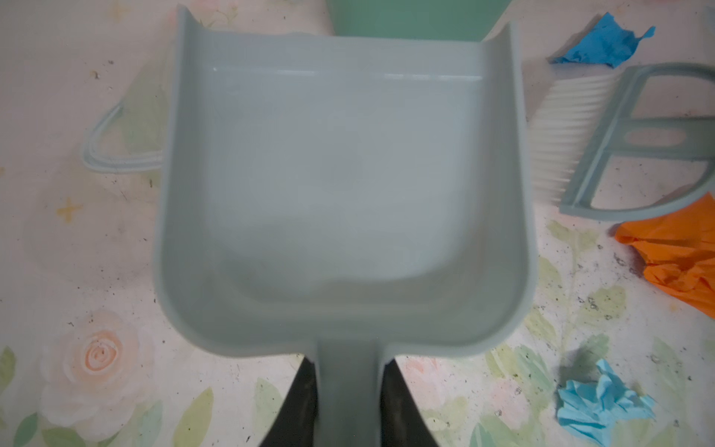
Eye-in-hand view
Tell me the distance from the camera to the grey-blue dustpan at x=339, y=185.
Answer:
about 4.1 inches
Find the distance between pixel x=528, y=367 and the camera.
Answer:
about 9.1 inches
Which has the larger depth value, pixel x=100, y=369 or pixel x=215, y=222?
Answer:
pixel x=100, y=369
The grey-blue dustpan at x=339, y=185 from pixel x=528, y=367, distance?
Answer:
about 10.1 inches
